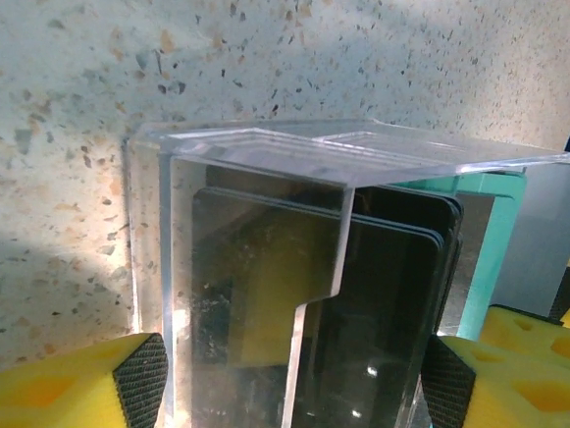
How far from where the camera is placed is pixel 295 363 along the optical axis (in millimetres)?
84

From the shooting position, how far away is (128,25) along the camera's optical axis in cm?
7.5

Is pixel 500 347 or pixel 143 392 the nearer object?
pixel 143 392

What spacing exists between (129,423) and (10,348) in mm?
29

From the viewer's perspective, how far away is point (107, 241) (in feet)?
0.280

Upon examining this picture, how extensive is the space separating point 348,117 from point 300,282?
7.9 centimetres

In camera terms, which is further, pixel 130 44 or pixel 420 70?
pixel 420 70

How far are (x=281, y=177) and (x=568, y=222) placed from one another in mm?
105

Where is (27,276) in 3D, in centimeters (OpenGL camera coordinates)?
(-5.1, -1.2, -7.6)

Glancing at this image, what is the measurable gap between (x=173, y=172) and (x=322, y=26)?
6.7 cm

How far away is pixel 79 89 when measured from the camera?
7.2 centimetres

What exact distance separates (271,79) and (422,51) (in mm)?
87

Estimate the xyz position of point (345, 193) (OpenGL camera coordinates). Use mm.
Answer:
(11, 4, -70)

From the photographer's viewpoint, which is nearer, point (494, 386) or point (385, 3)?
point (494, 386)

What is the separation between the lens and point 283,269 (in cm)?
7.6

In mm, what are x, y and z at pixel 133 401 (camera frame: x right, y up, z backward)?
(-31, -38, -77)

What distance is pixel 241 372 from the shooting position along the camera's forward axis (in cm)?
8.8

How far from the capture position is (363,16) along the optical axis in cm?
12.4

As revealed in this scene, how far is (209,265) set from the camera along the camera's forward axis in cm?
8.1

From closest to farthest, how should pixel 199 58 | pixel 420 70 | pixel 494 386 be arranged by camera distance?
pixel 494 386 < pixel 199 58 < pixel 420 70

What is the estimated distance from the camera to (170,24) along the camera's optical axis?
3.17 inches

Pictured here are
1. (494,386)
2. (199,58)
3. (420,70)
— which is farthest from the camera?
(420,70)

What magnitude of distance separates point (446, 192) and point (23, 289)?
0.326 ft
